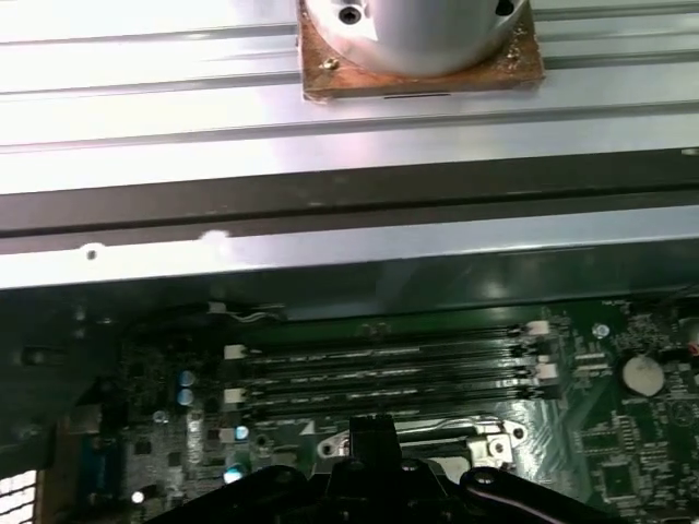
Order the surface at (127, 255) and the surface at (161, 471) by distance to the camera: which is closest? The surface at (127, 255)
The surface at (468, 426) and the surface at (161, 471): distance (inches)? ~5.9 inches
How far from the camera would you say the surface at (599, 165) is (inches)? ~3.3 inches
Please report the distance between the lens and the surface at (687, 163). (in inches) ~3.3 inches
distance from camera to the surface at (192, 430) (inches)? ~8.4 inches
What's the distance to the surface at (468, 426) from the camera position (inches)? ~8.3 inches
